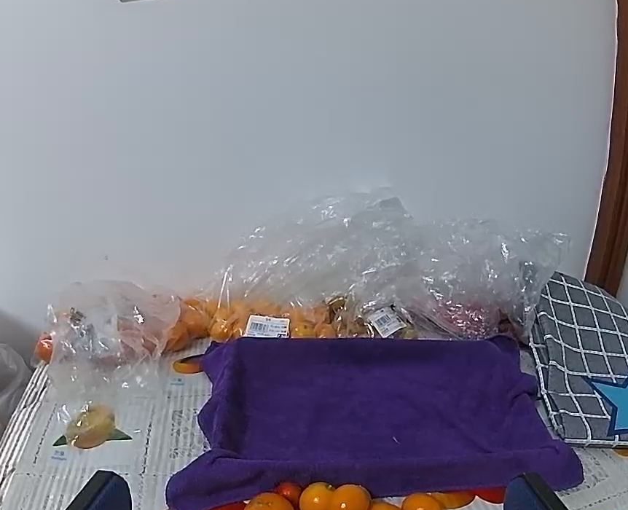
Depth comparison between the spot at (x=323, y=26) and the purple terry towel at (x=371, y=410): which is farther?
spot at (x=323, y=26)
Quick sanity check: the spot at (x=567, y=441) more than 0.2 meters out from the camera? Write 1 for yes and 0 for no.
1
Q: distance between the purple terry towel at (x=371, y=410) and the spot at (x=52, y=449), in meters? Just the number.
0.346
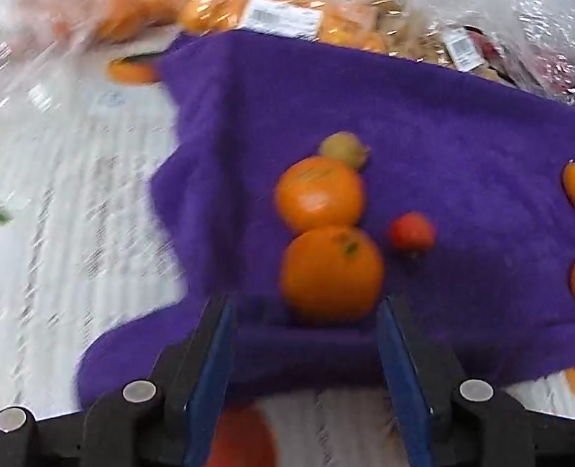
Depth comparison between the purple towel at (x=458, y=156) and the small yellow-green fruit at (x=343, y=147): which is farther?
purple towel
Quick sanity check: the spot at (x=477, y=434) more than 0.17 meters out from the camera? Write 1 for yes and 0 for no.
0
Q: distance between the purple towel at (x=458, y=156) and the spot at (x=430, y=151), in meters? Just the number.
0.023
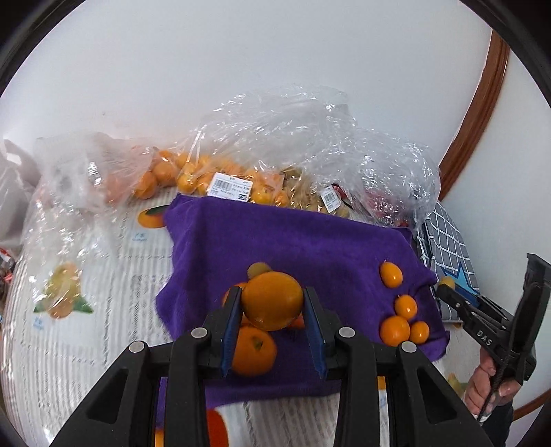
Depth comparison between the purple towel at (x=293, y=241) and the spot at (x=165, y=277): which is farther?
purple towel at (x=293, y=241)
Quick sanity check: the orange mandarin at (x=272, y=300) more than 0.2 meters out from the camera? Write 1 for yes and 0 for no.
0
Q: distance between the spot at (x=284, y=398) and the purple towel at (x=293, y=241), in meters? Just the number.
0.188
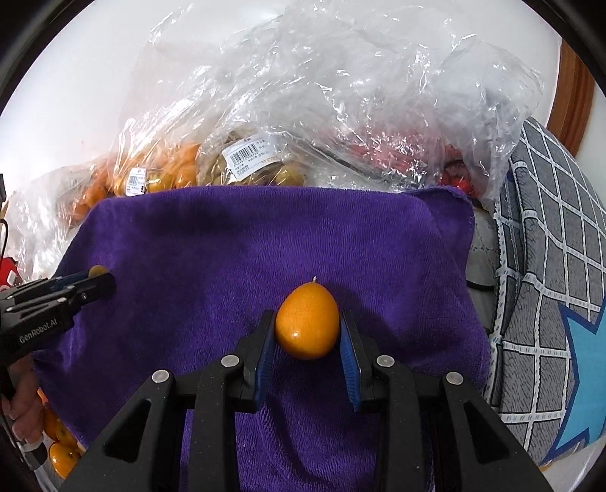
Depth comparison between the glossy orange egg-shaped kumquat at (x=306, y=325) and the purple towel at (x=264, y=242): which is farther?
purple towel
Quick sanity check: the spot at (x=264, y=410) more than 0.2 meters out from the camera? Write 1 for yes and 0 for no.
0
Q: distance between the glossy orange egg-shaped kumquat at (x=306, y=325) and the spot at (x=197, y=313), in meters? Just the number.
0.079
